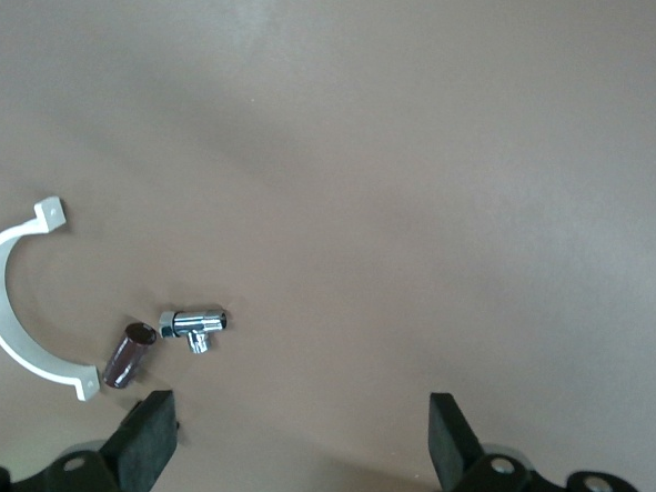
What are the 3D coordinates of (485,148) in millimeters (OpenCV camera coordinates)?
(122, -76, 333)

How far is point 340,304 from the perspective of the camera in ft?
1.26

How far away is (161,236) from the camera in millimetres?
385

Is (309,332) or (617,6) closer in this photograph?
(617,6)

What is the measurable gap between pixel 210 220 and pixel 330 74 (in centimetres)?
15.7

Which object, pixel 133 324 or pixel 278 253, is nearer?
pixel 278 253

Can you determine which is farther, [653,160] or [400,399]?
[400,399]

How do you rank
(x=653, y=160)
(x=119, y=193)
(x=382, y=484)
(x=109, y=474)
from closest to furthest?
(x=109, y=474) < (x=653, y=160) < (x=119, y=193) < (x=382, y=484)

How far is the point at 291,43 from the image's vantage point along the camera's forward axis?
1.076 feet

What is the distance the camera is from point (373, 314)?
38.3 centimetres

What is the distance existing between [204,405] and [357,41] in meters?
0.36

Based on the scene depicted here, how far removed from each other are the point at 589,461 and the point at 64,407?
0.53m

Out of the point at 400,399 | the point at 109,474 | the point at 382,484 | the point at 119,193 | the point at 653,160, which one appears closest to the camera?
the point at 109,474

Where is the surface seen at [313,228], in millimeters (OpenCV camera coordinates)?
(-12, -15, 367)

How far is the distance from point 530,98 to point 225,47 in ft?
0.77

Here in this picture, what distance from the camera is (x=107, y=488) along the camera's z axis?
93 mm

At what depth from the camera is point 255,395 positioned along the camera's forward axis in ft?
1.38

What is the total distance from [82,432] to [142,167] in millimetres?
305

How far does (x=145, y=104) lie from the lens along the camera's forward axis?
0.35m

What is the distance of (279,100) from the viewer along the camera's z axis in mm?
341

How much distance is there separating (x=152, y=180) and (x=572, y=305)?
0.37m

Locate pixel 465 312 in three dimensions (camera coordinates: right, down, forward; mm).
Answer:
(120, 58, 372)

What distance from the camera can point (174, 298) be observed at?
40.1 cm
